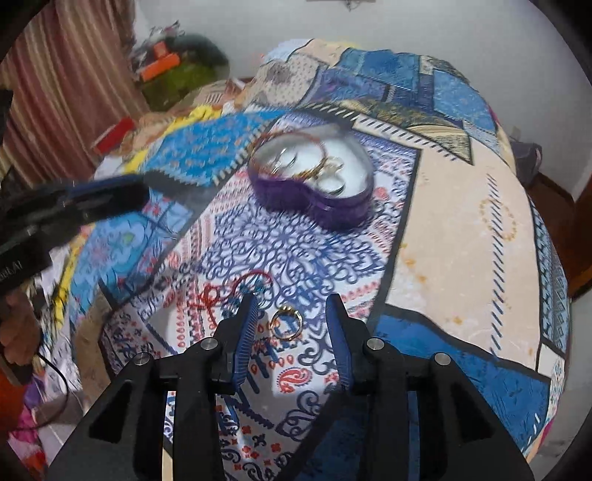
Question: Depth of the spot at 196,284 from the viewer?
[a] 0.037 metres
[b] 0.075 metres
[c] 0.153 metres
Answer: c

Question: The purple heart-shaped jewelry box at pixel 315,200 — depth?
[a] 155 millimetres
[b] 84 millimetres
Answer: a

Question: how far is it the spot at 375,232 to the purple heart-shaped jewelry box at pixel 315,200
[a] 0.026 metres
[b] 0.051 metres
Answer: b

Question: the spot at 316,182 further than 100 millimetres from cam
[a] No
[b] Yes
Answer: b

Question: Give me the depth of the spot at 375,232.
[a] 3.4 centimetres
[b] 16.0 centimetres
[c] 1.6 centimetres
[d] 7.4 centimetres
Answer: b

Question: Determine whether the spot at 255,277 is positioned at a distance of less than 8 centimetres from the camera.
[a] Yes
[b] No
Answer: b

